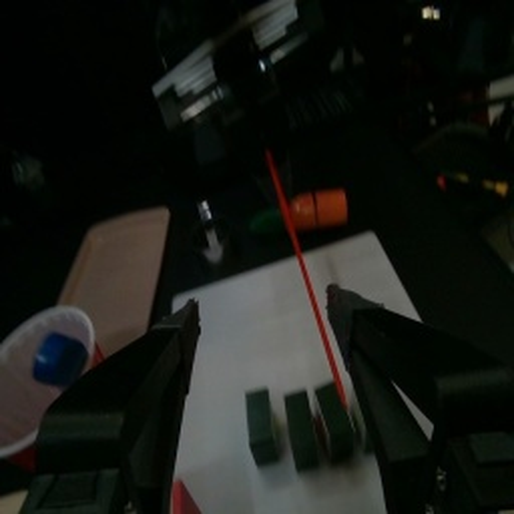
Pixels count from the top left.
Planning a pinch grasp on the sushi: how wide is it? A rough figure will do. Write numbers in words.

two centimetres

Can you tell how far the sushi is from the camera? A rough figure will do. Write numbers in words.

twenty-four centimetres

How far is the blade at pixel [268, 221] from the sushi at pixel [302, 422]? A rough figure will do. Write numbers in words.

twenty-three centimetres

